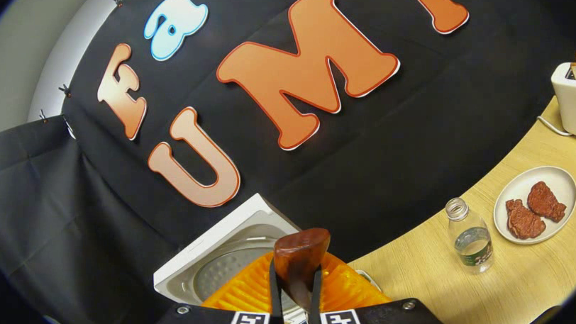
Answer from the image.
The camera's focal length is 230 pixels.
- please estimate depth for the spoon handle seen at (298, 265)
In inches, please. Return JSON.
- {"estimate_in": 4.1}
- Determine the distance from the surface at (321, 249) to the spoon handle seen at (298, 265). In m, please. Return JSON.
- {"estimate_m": 0.015}
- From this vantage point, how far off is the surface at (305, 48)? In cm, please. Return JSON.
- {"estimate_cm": 45.7}
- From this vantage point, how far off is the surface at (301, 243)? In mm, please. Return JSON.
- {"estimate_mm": 108}
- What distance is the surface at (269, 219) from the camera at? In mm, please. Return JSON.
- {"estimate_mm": 235}
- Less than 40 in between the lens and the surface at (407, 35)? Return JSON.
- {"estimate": true}
